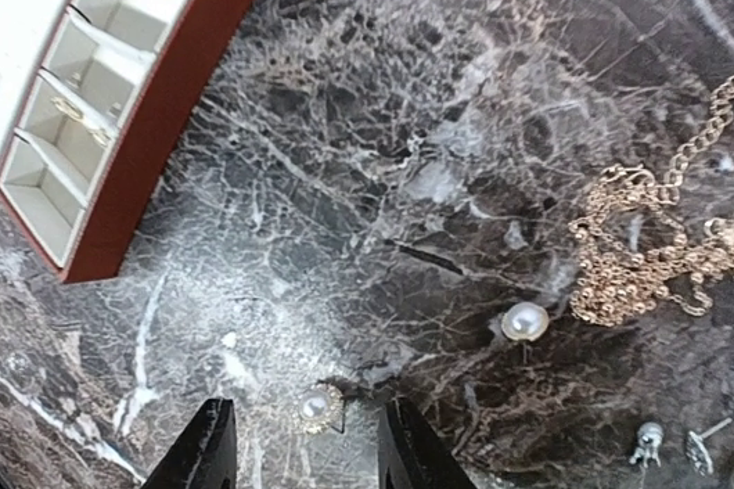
which direction should the robot hand go, and how much, to face the pearl at (526,320) straight on
(A) left: 50 millimeters; up: 16 millimeters
(B) right: 50 millimeters; up: 16 millimeters
Answer: (B) right: 50 millimeters; up: 16 millimeters
What left-right shift would put the TCP in line with the marble at (486,25)?
(A) left: 46 millimeters
(B) right: 46 millimeters
Answer: (B) right: 46 millimeters
Along the approach direction, how far must the gripper still advance to reach the marble at (486,25)?
(A) 28 millimeters
(B) 40 millimeters
(C) 57 millimeters
Answer: (C) 57 millimeters
